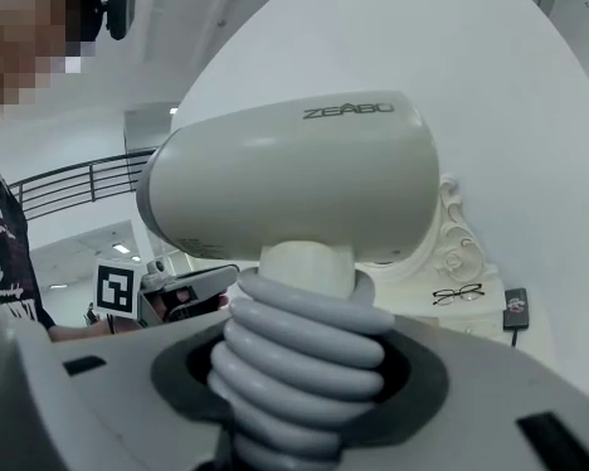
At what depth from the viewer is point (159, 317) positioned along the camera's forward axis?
8.10 inches

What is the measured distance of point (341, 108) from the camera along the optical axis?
72mm

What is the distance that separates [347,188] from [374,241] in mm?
31

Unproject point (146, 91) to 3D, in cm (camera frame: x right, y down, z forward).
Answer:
(-309.5, -286.4, 266.3)

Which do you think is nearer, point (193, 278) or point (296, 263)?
point (296, 263)

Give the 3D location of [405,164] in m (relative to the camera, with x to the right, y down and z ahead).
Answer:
(0.044, -0.027, 0.064)

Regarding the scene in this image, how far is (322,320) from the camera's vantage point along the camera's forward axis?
0.227 ft

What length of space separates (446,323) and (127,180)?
447.1 cm

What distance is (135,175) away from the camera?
2.920 metres

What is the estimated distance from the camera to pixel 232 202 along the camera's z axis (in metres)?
0.084

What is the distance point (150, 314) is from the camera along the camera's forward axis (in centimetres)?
20.0

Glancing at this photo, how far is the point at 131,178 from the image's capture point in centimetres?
287.4

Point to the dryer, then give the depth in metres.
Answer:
(301, 179), 0.074 metres

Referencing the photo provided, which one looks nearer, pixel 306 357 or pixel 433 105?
pixel 306 357

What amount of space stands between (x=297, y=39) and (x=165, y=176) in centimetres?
90.5

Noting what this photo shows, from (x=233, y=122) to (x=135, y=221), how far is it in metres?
3.696

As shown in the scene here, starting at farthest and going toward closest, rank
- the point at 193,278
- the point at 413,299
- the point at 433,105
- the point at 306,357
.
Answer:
the point at 413,299 → the point at 433,105 → the point at 193,278 → the point at 306,357

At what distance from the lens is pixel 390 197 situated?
0.070 metres
